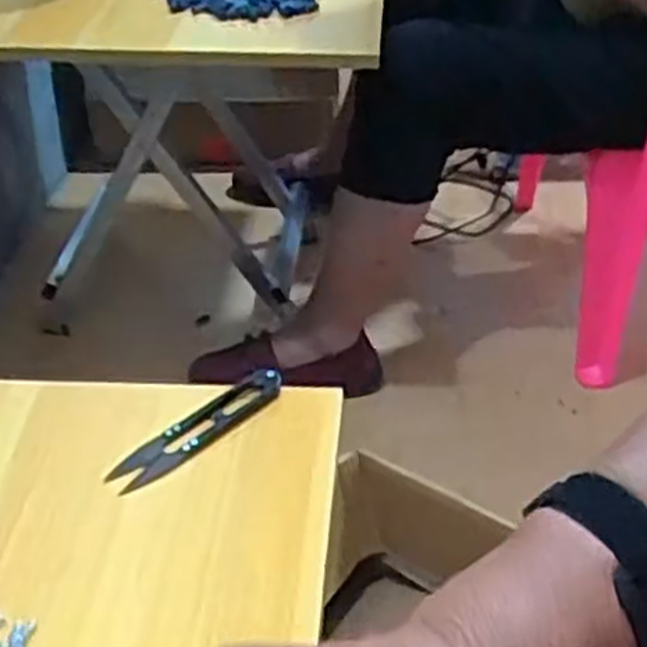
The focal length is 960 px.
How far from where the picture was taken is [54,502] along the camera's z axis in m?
0.489

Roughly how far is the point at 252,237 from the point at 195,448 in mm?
1162

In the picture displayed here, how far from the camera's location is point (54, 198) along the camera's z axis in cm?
166.9

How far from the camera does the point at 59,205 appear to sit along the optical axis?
1673 mm

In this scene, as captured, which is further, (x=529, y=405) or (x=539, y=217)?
(x=539, y=217)

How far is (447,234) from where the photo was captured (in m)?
1.528

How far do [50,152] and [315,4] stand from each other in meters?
0.822

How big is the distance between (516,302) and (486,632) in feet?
3.720

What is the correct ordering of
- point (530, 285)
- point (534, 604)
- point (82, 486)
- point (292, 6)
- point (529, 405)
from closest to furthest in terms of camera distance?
point (534, 604), point (82, 486), point (292, 6), point (529, 405), point (530, 285)

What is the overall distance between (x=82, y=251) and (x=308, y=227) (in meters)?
0.341

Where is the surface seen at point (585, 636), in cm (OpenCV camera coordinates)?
(8.4, 10.0, 31.1)

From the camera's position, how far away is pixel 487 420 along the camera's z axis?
1.256 meters

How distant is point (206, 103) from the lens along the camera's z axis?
158.2cm

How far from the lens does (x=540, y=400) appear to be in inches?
50.35

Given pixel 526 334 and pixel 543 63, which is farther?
pixel 526 334

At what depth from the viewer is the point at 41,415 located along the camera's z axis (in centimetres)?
52.7

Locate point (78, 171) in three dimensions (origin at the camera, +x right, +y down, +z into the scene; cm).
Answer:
(-44.0, -27.4, 174.5)

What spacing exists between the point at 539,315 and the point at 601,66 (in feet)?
1.361

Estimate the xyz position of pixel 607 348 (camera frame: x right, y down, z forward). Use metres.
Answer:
(0.373, 0.033, 1.246)

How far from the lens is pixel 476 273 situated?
1.468 meters

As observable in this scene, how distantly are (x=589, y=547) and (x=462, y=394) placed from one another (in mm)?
973

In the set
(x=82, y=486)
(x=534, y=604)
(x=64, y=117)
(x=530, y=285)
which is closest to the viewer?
(x=534, y=604)

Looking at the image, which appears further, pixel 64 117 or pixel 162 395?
pixel 64 117
